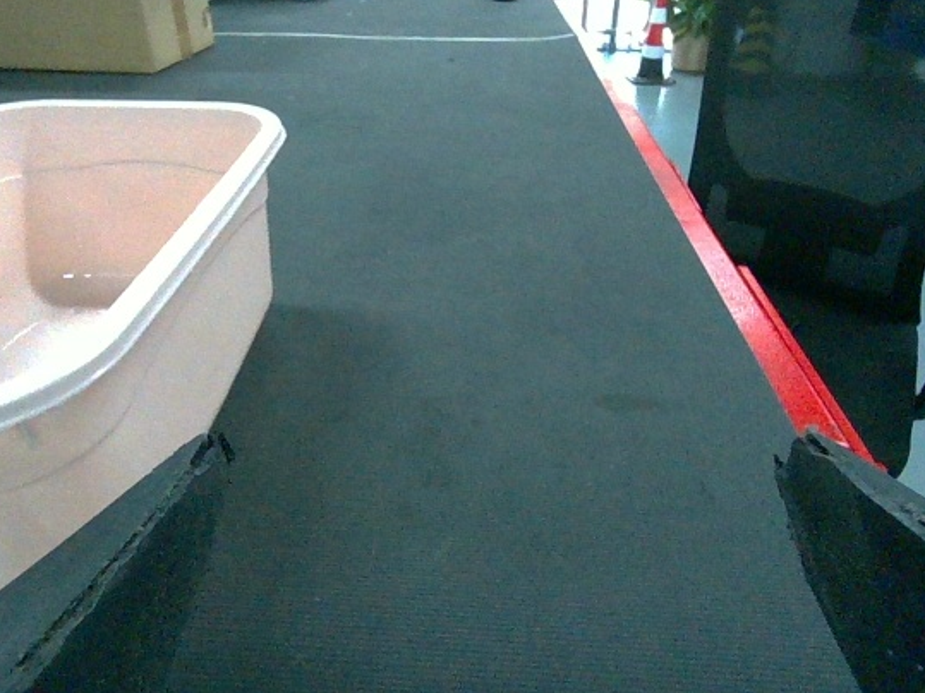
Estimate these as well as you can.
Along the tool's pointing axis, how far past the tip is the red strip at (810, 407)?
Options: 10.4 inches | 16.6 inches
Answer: 10.4 inches
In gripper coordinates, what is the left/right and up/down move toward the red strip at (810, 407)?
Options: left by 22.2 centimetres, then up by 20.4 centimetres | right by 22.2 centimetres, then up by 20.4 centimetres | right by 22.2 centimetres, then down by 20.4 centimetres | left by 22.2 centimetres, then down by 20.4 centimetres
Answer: right by 22.2 centimetres, then down by 20.4 centimetres
